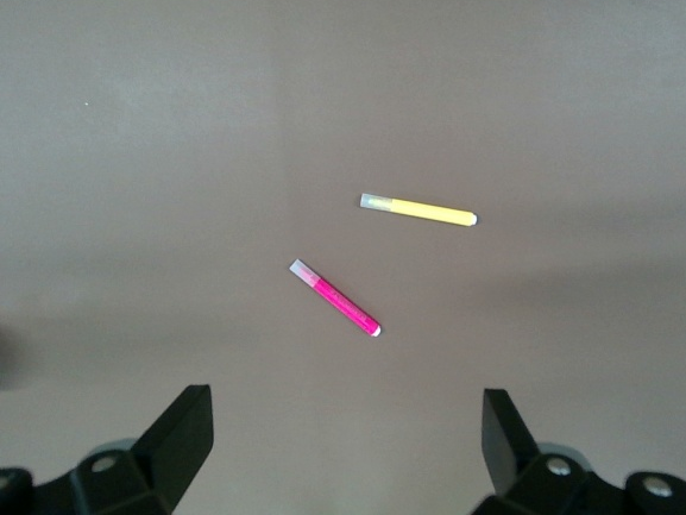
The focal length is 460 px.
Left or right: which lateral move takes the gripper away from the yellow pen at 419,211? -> left
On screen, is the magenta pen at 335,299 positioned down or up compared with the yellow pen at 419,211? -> down
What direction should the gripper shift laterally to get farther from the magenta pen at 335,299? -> right
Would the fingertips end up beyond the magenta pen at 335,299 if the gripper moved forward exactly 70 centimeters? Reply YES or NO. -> YES
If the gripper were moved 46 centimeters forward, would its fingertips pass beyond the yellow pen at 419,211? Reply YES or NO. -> YES
